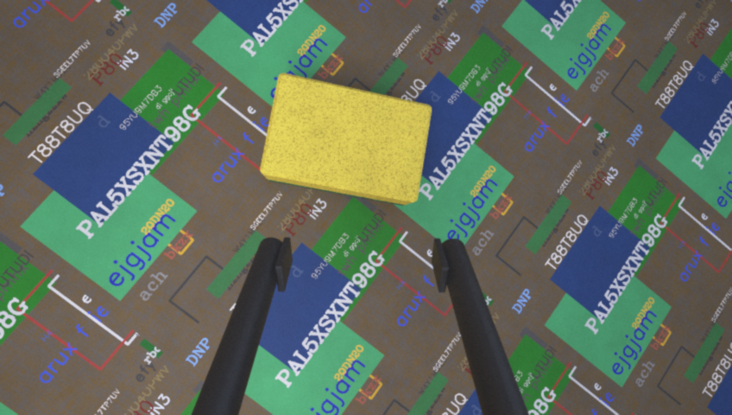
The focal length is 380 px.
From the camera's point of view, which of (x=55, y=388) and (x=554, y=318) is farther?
(x=554, y=318)

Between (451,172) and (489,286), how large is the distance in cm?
8.3

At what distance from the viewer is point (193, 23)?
0.251 m

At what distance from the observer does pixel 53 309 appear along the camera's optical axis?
0.750 ft

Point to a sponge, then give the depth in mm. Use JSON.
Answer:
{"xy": [345, 141], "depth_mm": 227}

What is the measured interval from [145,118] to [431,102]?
18.8 cm

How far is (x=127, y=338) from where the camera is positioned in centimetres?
23.3

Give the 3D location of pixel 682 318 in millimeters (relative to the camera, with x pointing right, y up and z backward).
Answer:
(234, -82, -282)

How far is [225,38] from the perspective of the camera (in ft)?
0.829

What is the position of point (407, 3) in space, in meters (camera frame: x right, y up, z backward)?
(0.029, 0.144, -0.271)

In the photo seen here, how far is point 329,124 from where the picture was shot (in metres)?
0.226

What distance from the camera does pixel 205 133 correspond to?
0.247 meters

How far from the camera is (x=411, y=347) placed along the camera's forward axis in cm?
25.5

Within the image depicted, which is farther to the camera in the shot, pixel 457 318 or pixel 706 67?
pixel 706 67

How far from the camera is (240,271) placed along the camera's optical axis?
0.244 m

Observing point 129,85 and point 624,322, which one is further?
point 624,322

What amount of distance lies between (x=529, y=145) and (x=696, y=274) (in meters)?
0.160

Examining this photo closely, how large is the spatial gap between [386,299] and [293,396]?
0.084 meters
